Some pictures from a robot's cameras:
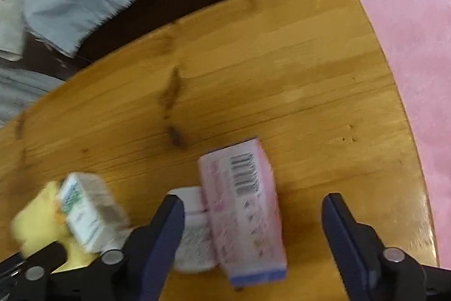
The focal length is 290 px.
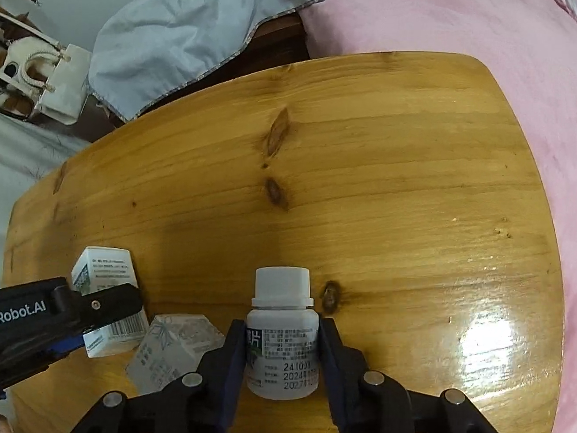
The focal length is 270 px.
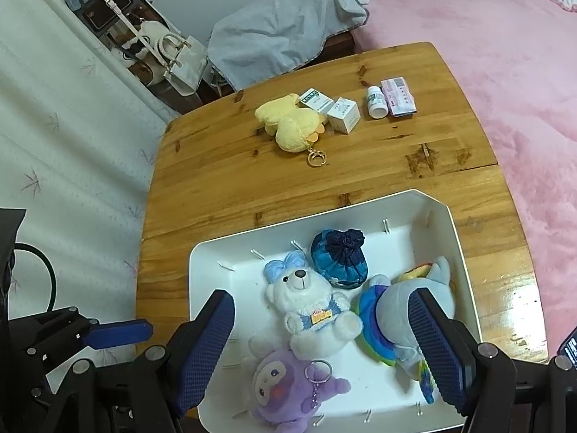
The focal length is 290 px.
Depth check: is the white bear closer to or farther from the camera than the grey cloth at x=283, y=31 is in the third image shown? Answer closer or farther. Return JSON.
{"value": "closer"}
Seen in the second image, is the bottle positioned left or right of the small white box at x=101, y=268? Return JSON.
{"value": "right"}
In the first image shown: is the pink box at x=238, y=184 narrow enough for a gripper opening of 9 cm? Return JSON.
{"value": true}
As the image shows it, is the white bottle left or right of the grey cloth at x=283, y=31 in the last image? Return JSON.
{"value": "right"}
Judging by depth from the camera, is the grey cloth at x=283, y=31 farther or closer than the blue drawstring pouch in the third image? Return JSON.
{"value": "farther"}
